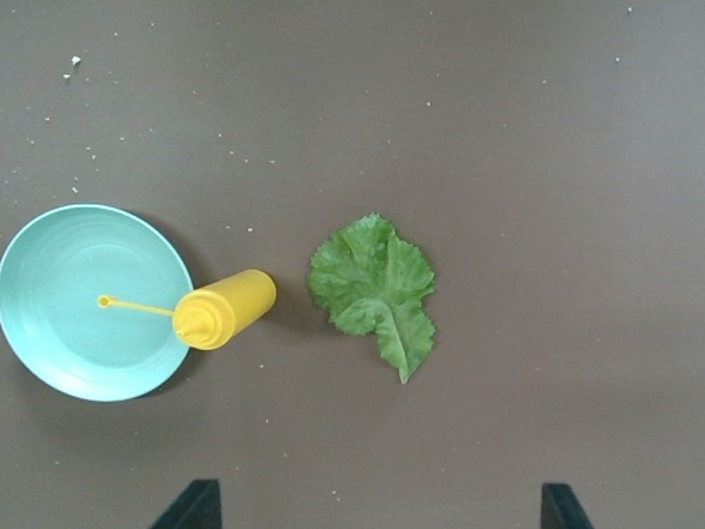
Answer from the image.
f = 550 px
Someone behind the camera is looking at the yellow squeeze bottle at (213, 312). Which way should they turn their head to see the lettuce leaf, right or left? right
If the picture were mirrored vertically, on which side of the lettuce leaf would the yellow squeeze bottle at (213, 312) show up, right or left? left
